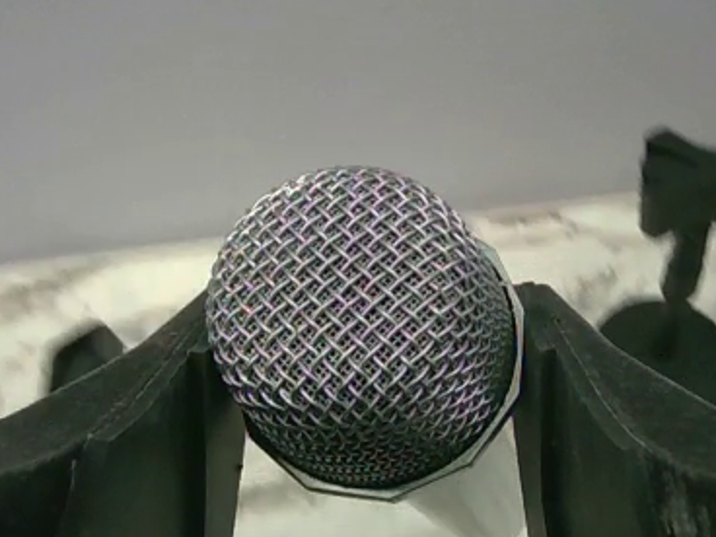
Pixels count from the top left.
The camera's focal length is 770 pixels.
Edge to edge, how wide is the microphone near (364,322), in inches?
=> 1.9
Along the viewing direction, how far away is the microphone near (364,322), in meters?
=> 0.111
